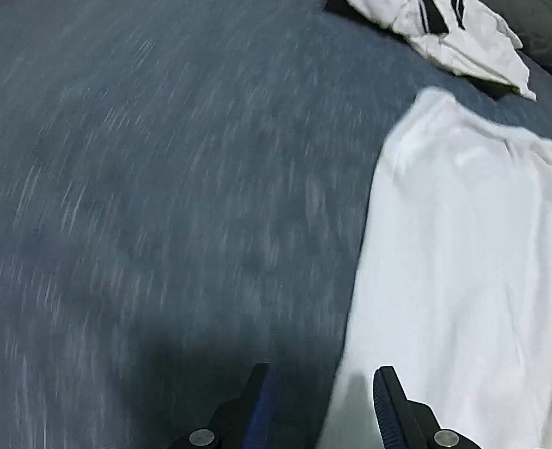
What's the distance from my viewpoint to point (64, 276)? 132 mm.
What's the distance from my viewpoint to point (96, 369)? 115 mm.
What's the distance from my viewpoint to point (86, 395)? 108 mm.
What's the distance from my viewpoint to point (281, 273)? 158 mm.
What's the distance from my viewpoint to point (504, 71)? 421 mm.
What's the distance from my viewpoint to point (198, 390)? 121 mm.
